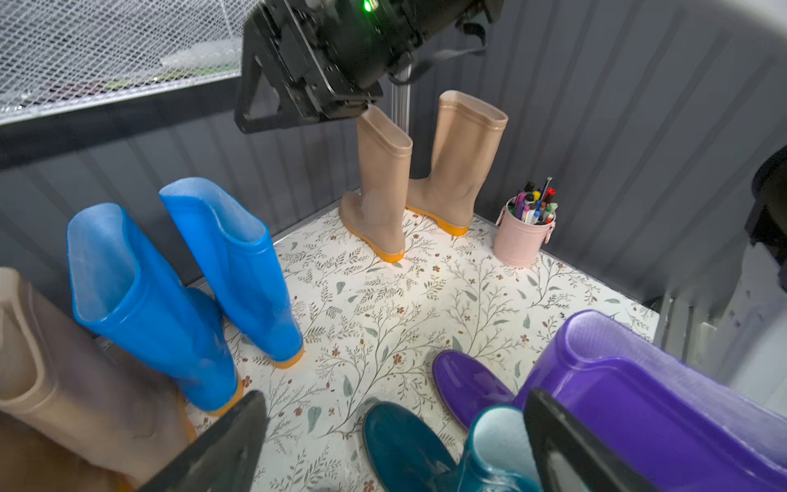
Operator question: is the bright blue rain boot near (228, 238) to the gripper's left in this view? Yes or no?
yes
Along the direction of approach, how far does the bright blue rain boot near (228, 238) lie ahead of the tips? Give it in cm. A rough figure will do. Tell me briefly.
About 18 centimetres.
